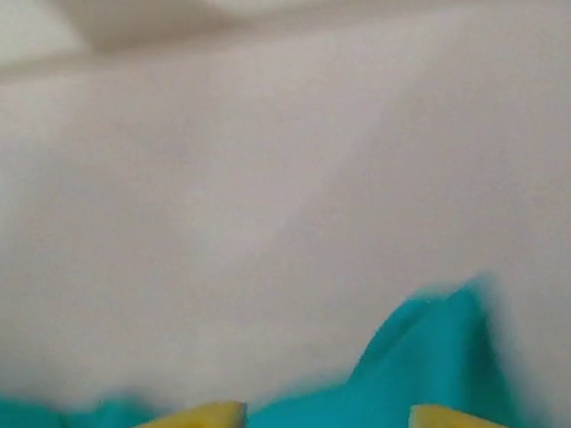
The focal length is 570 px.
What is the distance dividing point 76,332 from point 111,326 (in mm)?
31

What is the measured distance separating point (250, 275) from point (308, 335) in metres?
0.057

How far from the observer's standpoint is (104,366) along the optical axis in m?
0.384

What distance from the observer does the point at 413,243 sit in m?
0.317

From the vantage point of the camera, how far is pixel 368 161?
34.8 cm

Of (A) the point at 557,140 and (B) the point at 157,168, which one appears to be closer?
(A) the point at 557,140

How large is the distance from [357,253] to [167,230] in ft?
0.469

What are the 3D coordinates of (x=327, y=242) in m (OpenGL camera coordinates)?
(0.025, -0.017, -0.341)

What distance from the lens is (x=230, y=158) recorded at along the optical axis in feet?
1.303

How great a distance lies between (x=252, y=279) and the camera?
0.355 m

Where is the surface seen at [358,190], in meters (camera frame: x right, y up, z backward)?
(0.045, 0.014, -0.344)

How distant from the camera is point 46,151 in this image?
1.609ft

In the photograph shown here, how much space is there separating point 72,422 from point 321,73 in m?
0.284

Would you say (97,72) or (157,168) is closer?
(157,168)

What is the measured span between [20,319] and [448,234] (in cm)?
32.2

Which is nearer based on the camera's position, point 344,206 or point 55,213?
point 344,206

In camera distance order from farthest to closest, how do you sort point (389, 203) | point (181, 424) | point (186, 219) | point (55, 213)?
point (55, 213), point (186, 219), point (389, 203), point (181, 424)

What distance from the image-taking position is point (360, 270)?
1.067 ft

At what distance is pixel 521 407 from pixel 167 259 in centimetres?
24.1

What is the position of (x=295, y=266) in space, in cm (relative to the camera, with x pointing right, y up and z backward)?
(0.6, -3.2, -34.5)

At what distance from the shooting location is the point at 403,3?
381mm

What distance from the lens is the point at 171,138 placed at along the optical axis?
0.430 metres

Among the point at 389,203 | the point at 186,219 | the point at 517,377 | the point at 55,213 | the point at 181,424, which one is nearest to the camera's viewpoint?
the point at 181,424
